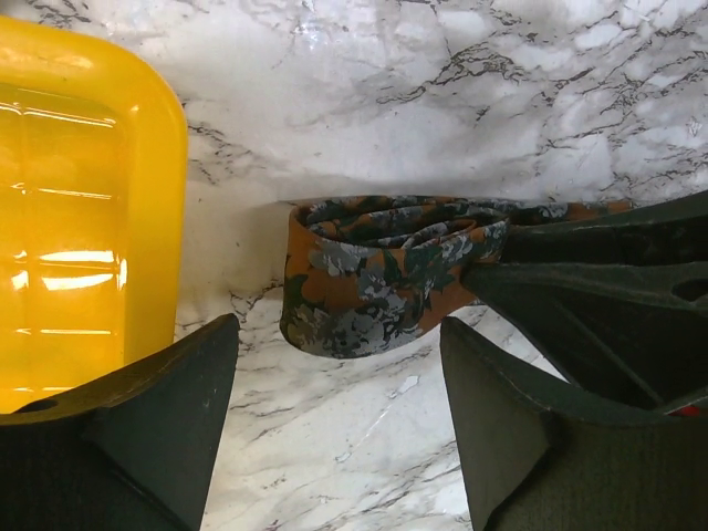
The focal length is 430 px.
### How much distance separates the camera from the spot at (631, 288)? (Unit: centimeters)
13.3 centimetres

### Is the separation between the spot at (343, 366) and the camera under 10 centimetres? True or false?
false

### Tell me the distance from the viewpoint to the spot at (376, 456). (Unit: centimeters)
24.2 centimetres

### Tell me the distance between the spot at (3, 354) and the spot at (65, 180). (Unit: centimeters)
7.0 centimetres

